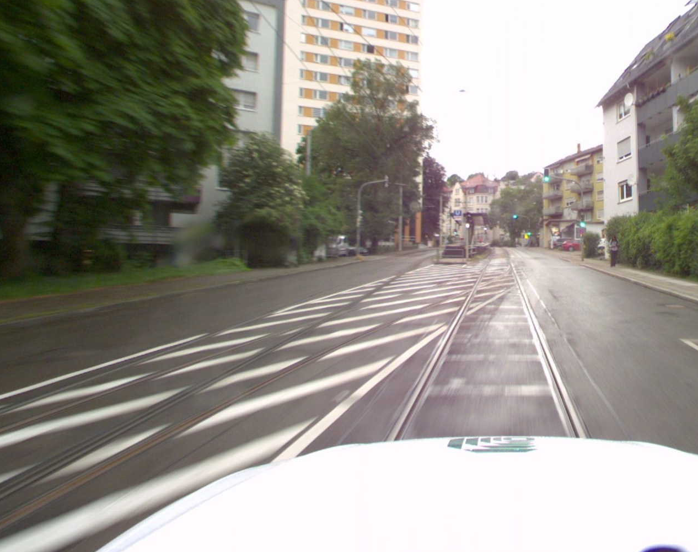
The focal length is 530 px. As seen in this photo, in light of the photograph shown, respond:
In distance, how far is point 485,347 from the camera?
734 centimetres

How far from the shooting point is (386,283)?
18.9 metres

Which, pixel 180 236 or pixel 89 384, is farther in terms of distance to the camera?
pixel 180 236

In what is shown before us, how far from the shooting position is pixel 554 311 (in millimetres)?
10478

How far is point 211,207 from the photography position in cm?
3757

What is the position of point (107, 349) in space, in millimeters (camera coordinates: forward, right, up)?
(8891, -3269, -998)

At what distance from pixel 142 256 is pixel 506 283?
83.9 ft

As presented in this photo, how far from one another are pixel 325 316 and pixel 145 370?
4.27m

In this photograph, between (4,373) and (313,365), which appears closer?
(313,365)

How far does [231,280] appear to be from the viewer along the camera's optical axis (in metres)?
21.5

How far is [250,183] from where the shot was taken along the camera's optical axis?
32.9m

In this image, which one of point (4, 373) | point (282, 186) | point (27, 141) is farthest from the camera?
point (282, 186)

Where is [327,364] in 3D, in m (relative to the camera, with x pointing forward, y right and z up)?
(6.96, -0.19, -1.07)

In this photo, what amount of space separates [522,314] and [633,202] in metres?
25.0

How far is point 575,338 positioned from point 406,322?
3214mm

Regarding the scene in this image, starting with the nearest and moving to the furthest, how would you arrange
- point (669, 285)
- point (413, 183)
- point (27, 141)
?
point (669, 285) → point (27, 141) → point (413, 183)

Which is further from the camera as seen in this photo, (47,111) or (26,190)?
(26,190)

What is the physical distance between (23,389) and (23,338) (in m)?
4.54

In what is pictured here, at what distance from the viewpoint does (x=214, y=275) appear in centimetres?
2413

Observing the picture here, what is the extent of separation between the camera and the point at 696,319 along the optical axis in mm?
9184

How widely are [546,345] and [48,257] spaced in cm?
2682

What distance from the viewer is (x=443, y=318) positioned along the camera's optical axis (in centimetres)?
1015

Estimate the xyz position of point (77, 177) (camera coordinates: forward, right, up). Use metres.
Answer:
(17.35, -7.32, 2.82)
